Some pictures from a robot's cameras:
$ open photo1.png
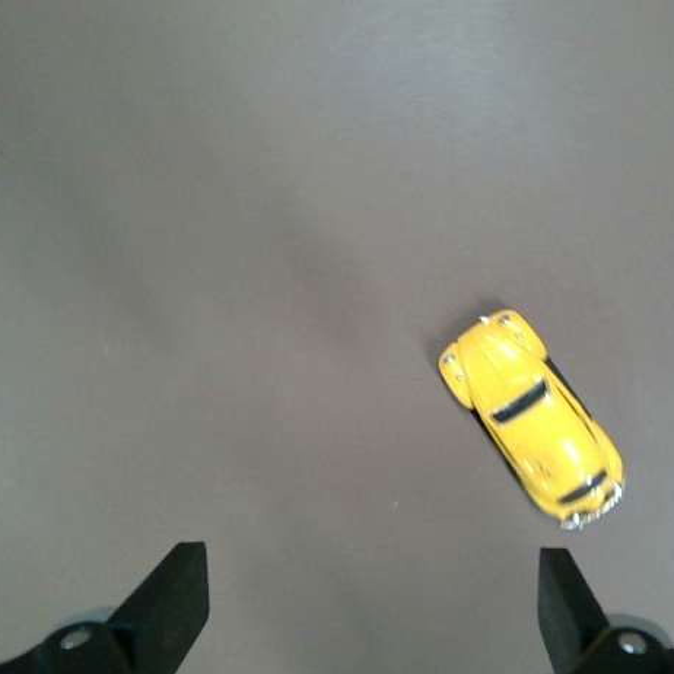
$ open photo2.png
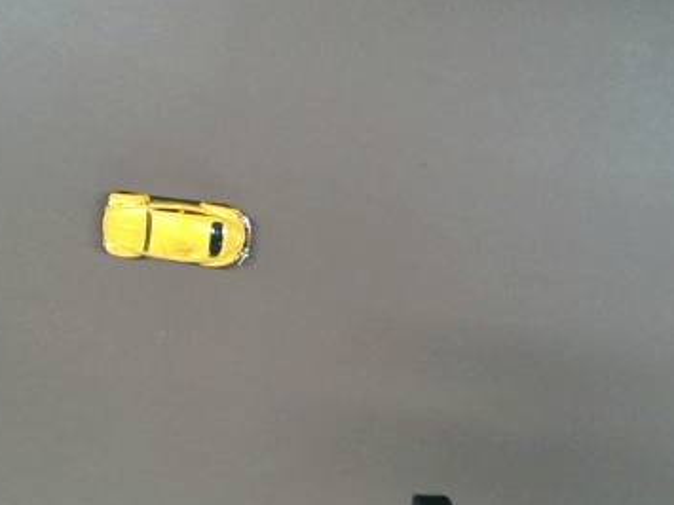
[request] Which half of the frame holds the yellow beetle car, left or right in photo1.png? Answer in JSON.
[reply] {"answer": "right"}
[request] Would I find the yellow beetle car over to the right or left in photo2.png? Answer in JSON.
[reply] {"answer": "left"}
